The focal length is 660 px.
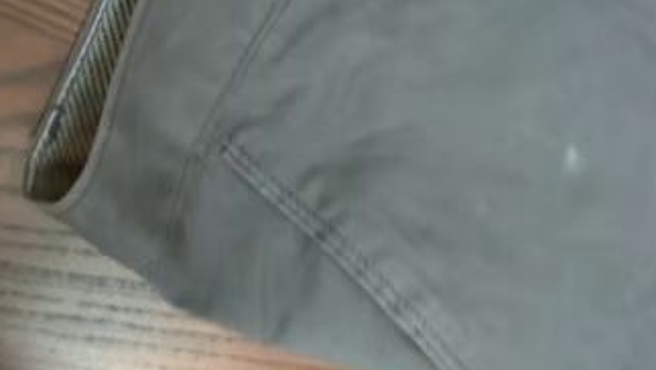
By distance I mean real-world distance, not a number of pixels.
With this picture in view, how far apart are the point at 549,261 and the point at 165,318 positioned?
0.14 metres

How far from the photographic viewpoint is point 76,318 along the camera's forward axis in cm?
20.7

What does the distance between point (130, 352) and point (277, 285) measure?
5.5 centimetres

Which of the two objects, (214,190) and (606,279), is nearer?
(214,190)

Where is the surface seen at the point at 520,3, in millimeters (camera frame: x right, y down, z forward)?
(58, -55, 217)

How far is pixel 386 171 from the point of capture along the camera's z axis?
0.22m

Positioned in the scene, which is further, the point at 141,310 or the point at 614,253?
the point at 614,253

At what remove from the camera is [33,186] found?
0.19m

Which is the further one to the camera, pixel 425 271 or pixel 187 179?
pixel 425 271

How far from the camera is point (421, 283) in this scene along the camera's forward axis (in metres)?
0.24

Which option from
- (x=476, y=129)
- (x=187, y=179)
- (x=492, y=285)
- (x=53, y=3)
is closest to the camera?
(x=53, y=3)

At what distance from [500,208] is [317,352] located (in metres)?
0.08

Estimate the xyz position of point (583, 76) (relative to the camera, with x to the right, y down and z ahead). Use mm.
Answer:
(82, -35, 231)

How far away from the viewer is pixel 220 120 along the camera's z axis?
7.91 inches

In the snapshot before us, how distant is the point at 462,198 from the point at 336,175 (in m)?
0.05

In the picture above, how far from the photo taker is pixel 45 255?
0.20 metres

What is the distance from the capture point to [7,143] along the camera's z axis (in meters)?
0.18

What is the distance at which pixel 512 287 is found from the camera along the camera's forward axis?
0.827 ft

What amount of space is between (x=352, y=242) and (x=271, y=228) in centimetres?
2.9

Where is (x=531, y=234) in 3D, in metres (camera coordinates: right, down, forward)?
(0.071, 0.018, 0.247)

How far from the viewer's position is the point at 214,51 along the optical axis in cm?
19.4

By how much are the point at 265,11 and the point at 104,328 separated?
11.4 cm

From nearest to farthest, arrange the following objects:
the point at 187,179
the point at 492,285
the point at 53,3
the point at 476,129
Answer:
the point at 53,3 < the point at 187,179 < the point at 476,129 < the point at 492,285
